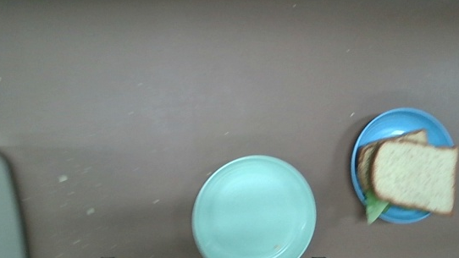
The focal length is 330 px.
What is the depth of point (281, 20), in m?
0.56
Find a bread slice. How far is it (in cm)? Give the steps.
Pixel: (412, 174)
Opposite edges: (371, 170), (454, 181)
Apparent span = sqrt((454 - 371)**2 + (181 - 170)**2) = 84 px
Real span ~ 13.6 cm
Distance from the camera = focal length * real span / apparent span = 330 * 13.6 / 84 = 53.4 cm
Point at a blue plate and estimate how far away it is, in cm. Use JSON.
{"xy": [395, 122], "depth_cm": 58.4}
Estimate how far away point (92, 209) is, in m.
0.51
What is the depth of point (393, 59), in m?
0.59
